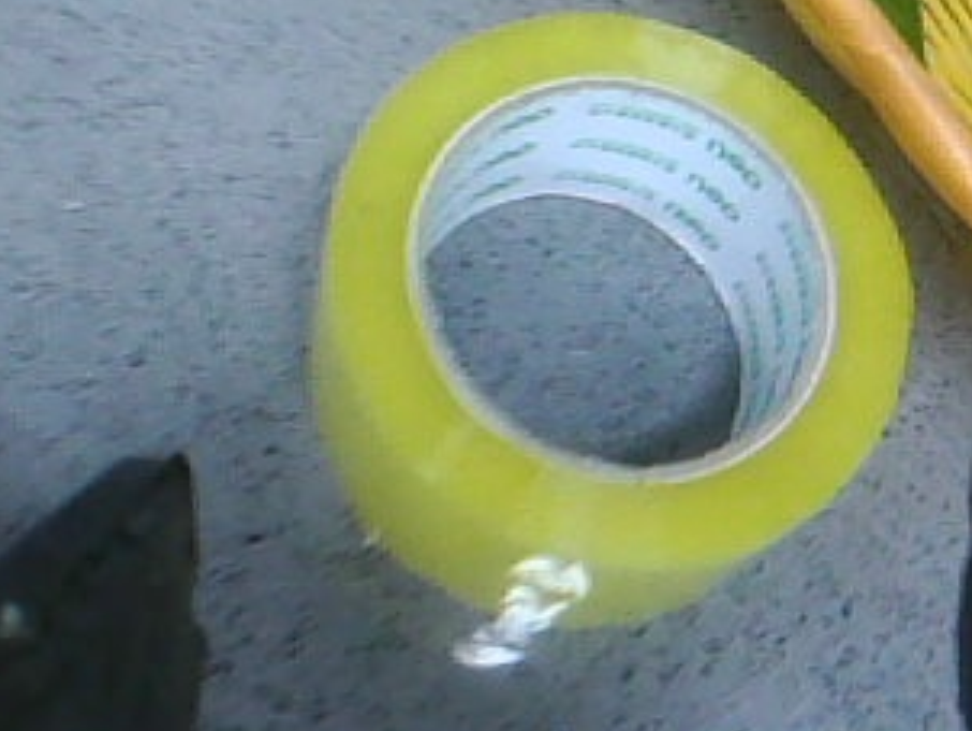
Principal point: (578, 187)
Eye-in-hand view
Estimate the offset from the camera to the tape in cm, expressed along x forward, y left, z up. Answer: (32.7, -1.0, 1.5)
